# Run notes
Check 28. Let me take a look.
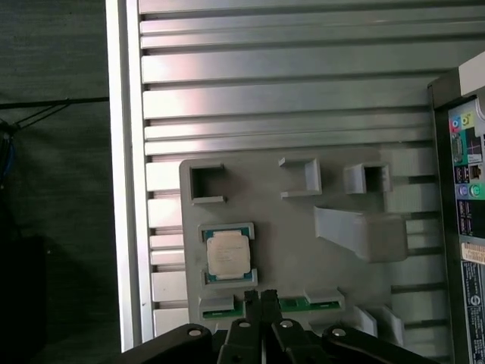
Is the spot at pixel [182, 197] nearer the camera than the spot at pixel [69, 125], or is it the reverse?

the spot at pixel [182, 197]

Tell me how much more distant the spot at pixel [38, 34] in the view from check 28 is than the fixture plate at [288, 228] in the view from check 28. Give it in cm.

87.6 cm

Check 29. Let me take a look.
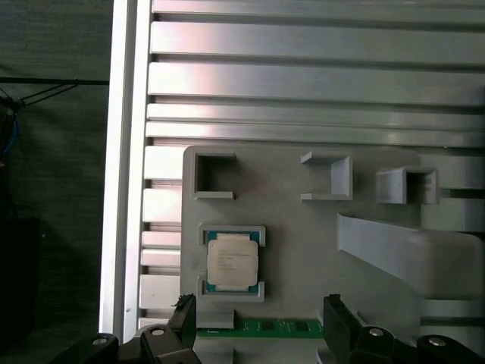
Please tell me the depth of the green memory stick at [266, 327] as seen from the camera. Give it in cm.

25.3 cm

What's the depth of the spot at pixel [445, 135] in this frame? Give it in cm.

28.1 cm

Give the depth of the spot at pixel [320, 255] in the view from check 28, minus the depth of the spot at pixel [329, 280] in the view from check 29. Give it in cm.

5.1 cm

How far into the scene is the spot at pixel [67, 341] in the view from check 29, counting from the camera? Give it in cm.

109.1 cm

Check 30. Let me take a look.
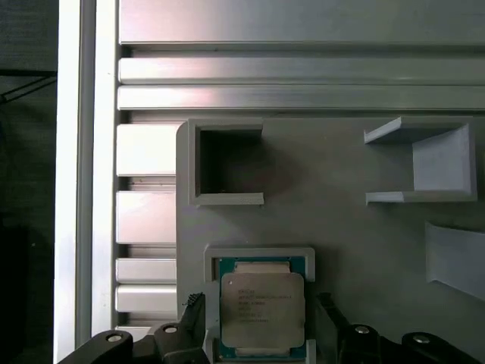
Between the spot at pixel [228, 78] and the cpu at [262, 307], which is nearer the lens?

the cpu at [262, 307]

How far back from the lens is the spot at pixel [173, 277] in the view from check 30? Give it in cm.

17.7 cm

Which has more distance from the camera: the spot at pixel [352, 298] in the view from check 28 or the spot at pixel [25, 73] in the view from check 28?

the spot at pixel [25, 73] in the view from check 28

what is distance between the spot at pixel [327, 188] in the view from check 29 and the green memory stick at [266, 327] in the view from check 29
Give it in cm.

13.2 cm

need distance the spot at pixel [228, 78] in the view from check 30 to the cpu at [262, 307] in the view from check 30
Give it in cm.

13.0 cm

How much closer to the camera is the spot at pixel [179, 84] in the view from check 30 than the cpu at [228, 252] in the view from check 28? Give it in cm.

12.5 cm

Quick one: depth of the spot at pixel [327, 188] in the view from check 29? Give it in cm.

27.4 cm

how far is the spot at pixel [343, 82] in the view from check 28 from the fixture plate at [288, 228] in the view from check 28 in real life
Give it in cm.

17.4 cm

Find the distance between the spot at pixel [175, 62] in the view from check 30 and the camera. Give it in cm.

17.9 cm

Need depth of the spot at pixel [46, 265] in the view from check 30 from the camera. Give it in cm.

100.2 cm

